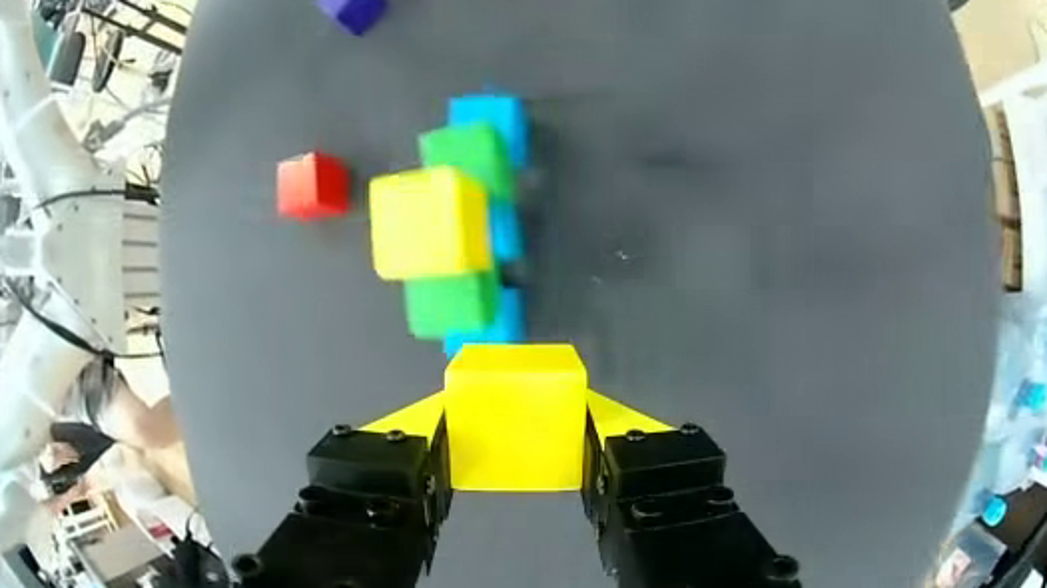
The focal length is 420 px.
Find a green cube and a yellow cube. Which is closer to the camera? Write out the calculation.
Green cube: at (471, 148), depth: about 15.4 cm
Yellow cube: at (427, 212), depth: about 12.5 cm
Comparison: 12.5 < 15.4
Closer: yellow cube
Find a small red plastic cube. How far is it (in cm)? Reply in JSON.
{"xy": [312, 178], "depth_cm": 20.3}
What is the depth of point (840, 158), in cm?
17.8
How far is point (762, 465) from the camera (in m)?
0.179
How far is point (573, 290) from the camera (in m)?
0.204
